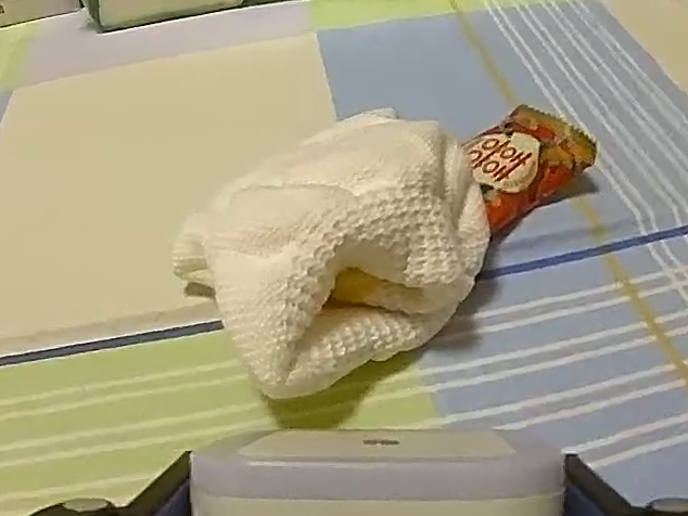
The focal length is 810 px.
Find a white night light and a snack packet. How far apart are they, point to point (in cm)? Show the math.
White night light: at (374, 506), depth ~ 11.8 cm
Snack packet: at (531, 163), depth ~ 25.6 cm
Offset across the image ~ 8.5 cm
Depth offset = 25.6 - 11.8 = 13.8 cm
Total distance = sqrt(offset across the image**2 + depth offset**2) = sqrt(8.5**2 + 13.8**2) = 16.2 cm
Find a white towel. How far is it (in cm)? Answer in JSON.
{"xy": [345, 245], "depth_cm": 19.3}
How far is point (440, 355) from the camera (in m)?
0.222
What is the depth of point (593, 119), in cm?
30.7
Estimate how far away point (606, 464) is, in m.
0.192
